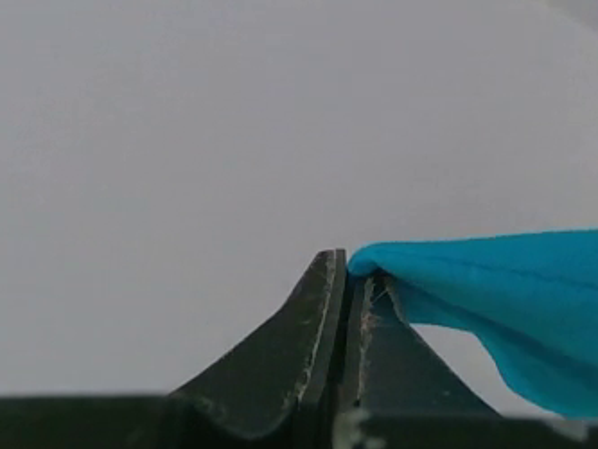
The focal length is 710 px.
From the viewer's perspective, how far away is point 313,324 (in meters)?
0.10

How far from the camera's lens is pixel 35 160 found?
13.52 inches

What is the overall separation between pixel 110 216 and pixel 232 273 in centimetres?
6.9

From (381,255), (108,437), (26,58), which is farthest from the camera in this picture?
(26,58)

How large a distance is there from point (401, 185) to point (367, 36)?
98mm

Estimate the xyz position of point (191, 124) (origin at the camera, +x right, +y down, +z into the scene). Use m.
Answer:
(-0.056, -0.053, 0.382)

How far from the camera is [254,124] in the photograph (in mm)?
400

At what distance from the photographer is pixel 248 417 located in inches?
2.75

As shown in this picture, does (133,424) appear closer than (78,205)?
Yes

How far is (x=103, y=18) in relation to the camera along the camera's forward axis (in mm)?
366

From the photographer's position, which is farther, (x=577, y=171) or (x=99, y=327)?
(x=577, y=171)

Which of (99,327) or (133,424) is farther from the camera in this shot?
(99,327)

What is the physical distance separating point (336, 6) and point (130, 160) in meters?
0.17

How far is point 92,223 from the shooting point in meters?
0.35

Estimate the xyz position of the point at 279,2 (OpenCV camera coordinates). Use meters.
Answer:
(-0.011, -0.132, 0.417)

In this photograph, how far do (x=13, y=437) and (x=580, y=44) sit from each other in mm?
587

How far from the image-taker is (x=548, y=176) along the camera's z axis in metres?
0.51

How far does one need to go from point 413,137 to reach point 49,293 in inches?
9.33

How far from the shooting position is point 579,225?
1.702ft

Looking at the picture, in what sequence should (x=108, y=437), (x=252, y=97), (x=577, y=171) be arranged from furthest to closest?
1. (x=577, y=171)
2. (x=252, y=97)
3. (x=108, y=437)

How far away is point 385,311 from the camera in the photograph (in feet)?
0.36

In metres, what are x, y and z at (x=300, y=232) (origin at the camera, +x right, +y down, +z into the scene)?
(0.002, 0.004, 0.405)

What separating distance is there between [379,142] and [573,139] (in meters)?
0.19
